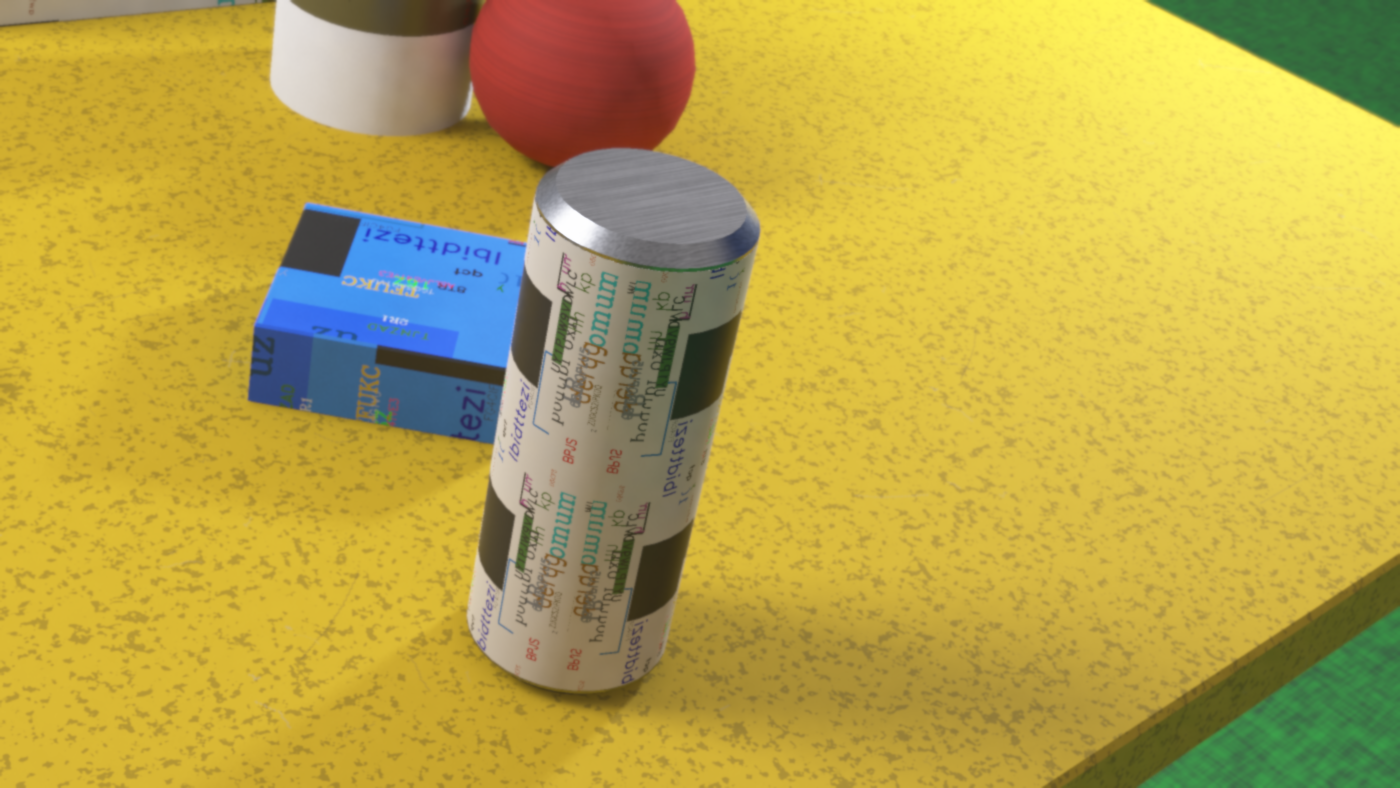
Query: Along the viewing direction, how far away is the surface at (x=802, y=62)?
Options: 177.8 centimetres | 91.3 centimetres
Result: 91.3 centimetres
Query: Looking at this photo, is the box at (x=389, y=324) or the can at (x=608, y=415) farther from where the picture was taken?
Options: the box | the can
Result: the box
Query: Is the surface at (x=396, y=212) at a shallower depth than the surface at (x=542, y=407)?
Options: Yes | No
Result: No
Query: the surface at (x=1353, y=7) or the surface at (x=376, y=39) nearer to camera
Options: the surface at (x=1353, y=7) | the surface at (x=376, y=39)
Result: the surface at (x=376, y=39)
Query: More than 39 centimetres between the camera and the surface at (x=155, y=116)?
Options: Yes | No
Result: Yes
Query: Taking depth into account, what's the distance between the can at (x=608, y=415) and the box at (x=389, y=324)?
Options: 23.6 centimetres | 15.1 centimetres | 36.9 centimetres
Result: 15.1 centimetres
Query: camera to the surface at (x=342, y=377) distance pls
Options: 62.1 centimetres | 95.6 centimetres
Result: 62.1 centimetres
